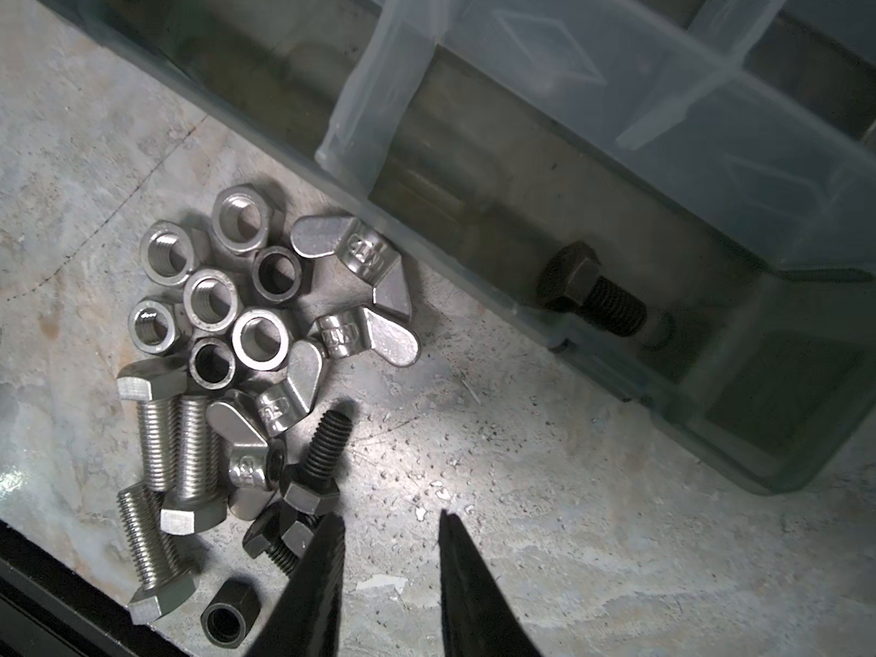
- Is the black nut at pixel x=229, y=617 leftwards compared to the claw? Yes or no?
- yes
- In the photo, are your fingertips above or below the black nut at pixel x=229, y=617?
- above
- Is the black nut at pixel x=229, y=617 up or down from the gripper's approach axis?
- down
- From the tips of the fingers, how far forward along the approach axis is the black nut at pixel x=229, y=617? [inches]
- 1.2 in
